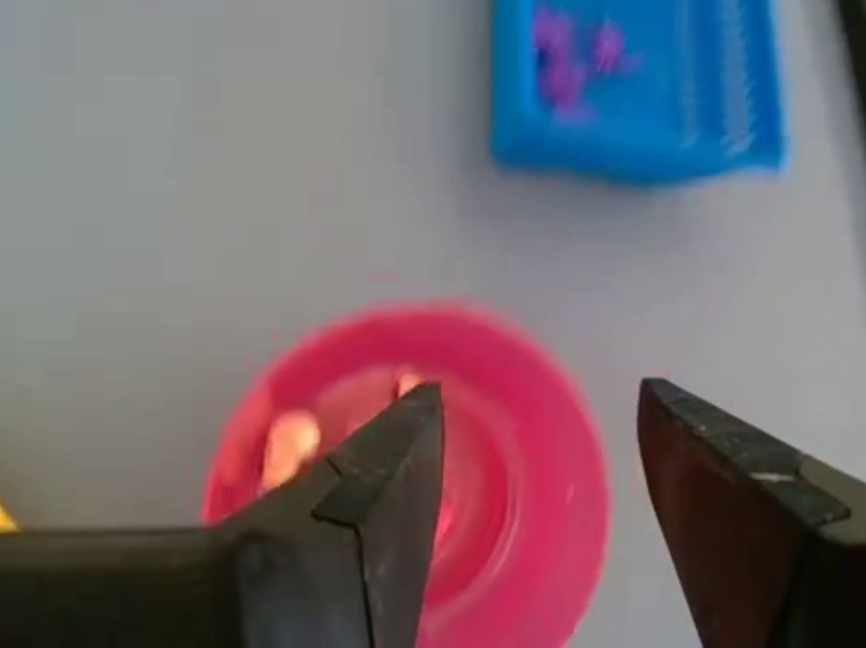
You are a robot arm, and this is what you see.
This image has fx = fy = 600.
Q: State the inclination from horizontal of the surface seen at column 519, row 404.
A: 73°.
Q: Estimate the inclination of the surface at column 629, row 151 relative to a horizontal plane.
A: 80°.
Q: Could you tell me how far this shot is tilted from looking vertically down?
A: 19°.
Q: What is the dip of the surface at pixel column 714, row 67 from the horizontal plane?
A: 80°.
